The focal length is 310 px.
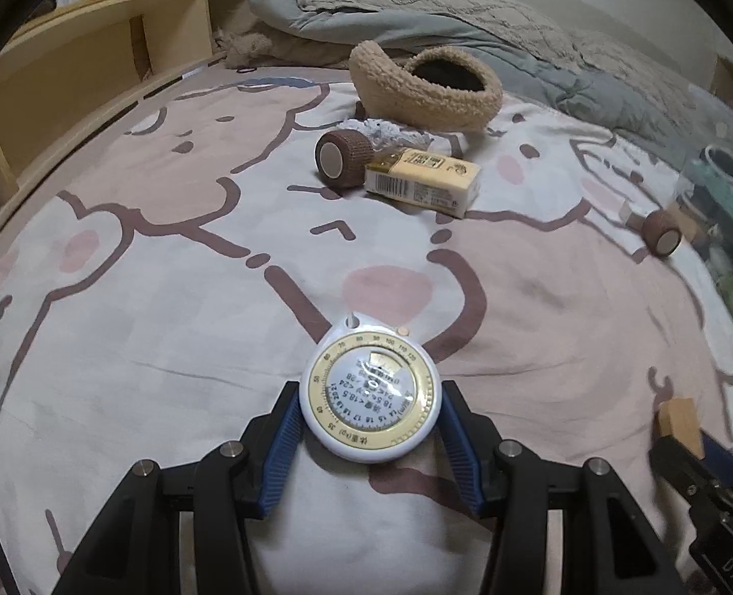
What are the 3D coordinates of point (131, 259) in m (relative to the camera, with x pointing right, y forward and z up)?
(-0.154, 0.162, 0.026)

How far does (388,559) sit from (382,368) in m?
0.070

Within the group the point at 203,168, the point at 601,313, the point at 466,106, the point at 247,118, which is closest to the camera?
the point at 601,313

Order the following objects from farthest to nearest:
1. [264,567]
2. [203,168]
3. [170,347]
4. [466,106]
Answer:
[203,168] > [466,106] > [170,347] > [264,567]

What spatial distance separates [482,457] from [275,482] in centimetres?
5.8

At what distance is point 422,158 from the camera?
20.9 centimetres

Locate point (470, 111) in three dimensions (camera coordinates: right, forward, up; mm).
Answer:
(88, 220, 158)

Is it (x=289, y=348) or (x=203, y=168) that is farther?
(x=203, y=168)

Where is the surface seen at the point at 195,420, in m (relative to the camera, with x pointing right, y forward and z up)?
(-0.071, 0.107, -0.050)

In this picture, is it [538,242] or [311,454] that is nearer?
[311,454]

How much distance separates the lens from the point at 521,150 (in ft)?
0.880

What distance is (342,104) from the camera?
0.330 metres

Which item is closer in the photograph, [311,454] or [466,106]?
[311,454]

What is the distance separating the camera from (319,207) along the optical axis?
21.1 centimetres

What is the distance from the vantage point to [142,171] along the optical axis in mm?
227

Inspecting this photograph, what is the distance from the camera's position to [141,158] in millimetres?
242

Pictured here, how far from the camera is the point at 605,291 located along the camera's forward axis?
16.3cm

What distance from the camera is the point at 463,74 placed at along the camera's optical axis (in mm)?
262

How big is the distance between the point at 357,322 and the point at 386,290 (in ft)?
0.128

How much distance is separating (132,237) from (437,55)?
0.352 m

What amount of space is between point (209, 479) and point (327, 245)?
14.4 cm

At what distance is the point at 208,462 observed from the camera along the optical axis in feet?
0.221

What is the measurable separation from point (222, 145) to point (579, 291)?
1.110 ft
